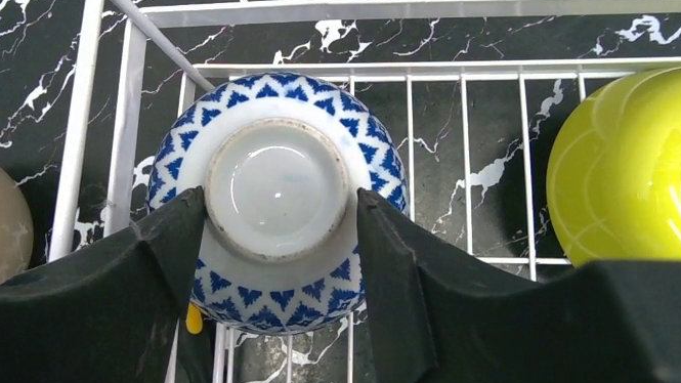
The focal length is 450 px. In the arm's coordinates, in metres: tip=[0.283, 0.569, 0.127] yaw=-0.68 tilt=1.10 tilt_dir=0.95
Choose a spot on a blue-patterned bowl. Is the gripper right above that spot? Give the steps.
Blue-patterned bowl: pixel (278, 141)
Spot straight below the gripper: (278, 199)
Error right in the image ≈ 0.001 m
Error up in the image ≈ 0.018 m
Image right, in the arm's axes = (cos(yaw), sin(yaw)) = (cos(-0.68), sin(-0.68)) = (0.778, -0.629)
Image up, in the arm's axes = (-sin(yaw), cos(yaw)) = (0.629, 0.778)
Move = error right × image right + error up × image up = 0.001 × (0.778, -0.629) + 0.018 × (0.629, 0.778) = (0.012, 0.013) m
New position = tip + move = (0.283, 0.569) + (0.012, 0.013) = (0.295, 0.582) m
Length of the move = √(0.012² + 0.013²) = 0.018 m
Lined up (within 0.02 m)? 0.018 < 0.02, so yes
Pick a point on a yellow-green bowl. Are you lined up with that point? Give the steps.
Yellow-green bowl: pixel (640, 182)
Spot straight below the gripper: (278, 199)
Error right in the image ≈ 0.126 m
Error up in the image ≈ 0.005 m
Image right, in the arm's axes = (cos(yaw), sin(yaw)) = (cos(-0.68), sin(-0.68)) = (0.778, -0.629)
Image up, in the arm's axes = (-sin(yaw), cos(yaw)) = (0.629, 0.778)
Move = error right × image right + error up × image up = 0.126 × (0.778, -0.629) + 0.005 × (0.629, 0.778) = (0.101, -0.075) m
New position = tip + move = (0.283, 0.569) + (0.101, -0.075) = (0.384, 0.494) m
Length of the move = √(0.101² + (-0.075)²) = 0.126 m
Lined up (within 0.02 m)? 0.126 ≥ 0.02, so no
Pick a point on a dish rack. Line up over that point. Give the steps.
Dish rack: pixel (149, 19)
Spot straight below the gripper: (278, 199)
Error right in the image ≈ -0.046 m
Error up in the image ≈ 0.065 m
Image right, in the arm's axes = (cos(yaw), sin(yaw)) = (cos(-0.68), sin(-0.68)) = (0.778, -0.629)
Image up, in the arm's axes = (-sin(yaw), cos(yaw)) = (0.629, 0.778)
Move = error right × image right + error up × image up = -0.046 × (0.778, -0.629) + 0.065 × (0.629, 0.778) = (0.005, 0.080) m
New position = tip + move = (0.283, 0.569) + (0.005, 0.080) = (0.288, 0.649) m
Length of the move = √(0.005² + 0.080²) = 0.080 m
Already lined up (within 0.02 m)? 0.080 ≥ 0.02, so no
